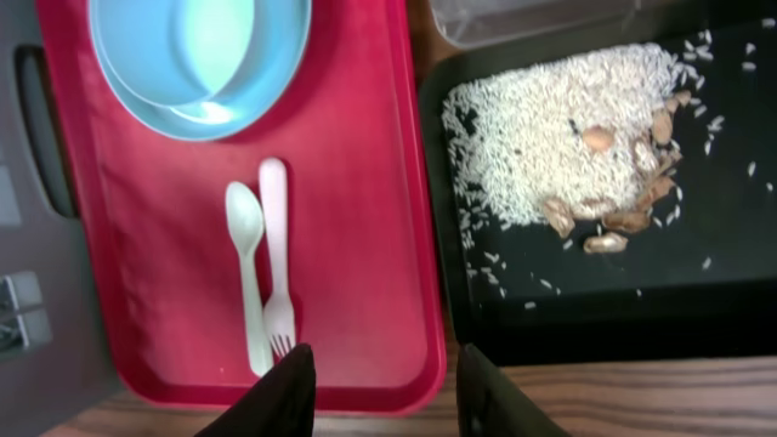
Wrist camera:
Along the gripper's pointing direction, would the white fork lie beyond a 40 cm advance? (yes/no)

no

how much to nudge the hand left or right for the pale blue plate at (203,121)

14 cm to the left

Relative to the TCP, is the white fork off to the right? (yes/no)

no

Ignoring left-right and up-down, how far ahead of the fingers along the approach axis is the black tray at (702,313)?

12 cm

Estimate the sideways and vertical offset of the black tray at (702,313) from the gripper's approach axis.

19 cm to the right and 8 cm down

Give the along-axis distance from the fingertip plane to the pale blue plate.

23 cm

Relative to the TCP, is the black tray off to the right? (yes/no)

yes

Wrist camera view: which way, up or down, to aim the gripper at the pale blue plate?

up

